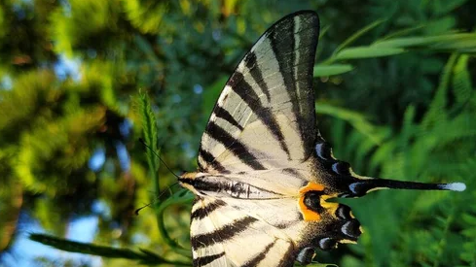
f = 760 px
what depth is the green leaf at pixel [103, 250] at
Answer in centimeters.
The depth is 15 centimeters.
